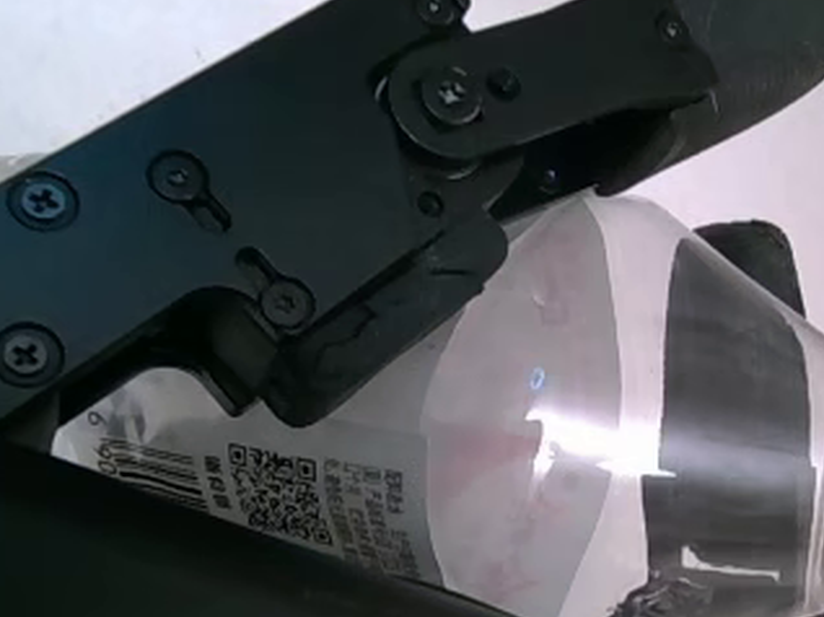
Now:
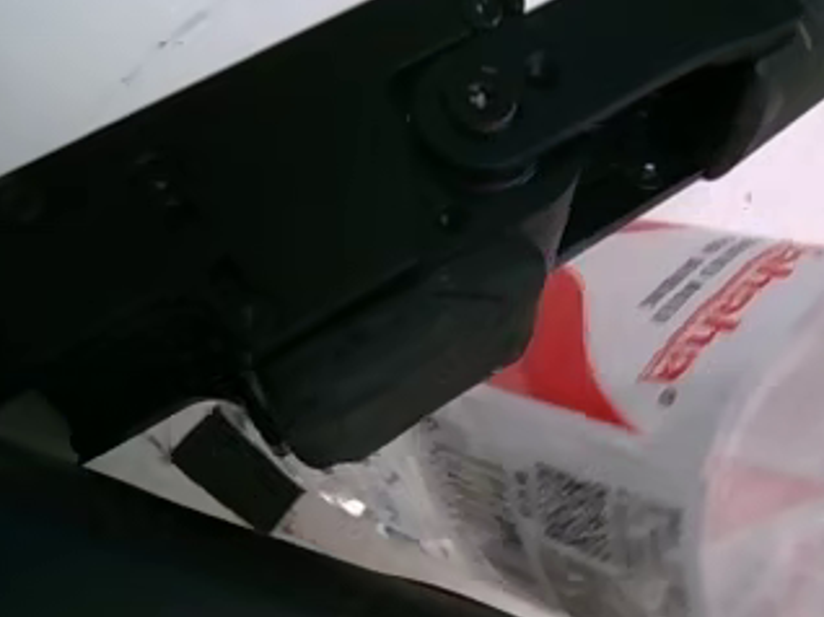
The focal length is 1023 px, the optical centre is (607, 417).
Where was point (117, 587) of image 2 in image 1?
on the gripper
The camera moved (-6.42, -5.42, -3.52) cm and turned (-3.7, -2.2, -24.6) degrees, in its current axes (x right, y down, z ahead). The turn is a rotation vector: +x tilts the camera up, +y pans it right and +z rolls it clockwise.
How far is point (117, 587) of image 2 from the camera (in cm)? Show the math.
Same point in image 1: it moves with the camera, so can't triangulate
Estimated depth ≈ 5.5 cm
